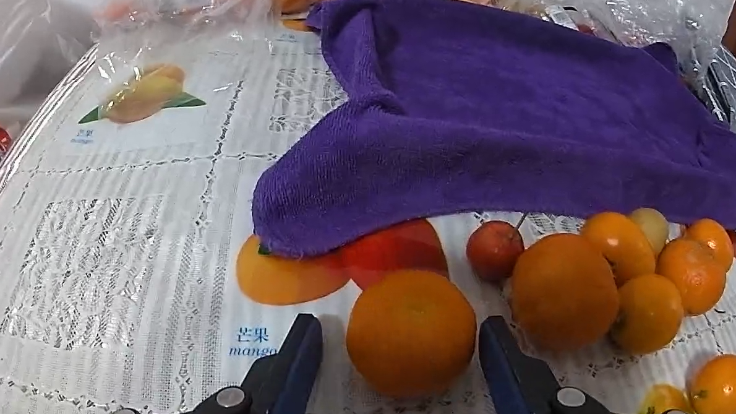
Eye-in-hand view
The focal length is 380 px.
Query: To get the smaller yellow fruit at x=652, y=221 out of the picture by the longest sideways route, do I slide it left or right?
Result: left
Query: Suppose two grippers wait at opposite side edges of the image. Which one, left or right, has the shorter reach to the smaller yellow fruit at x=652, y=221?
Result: right
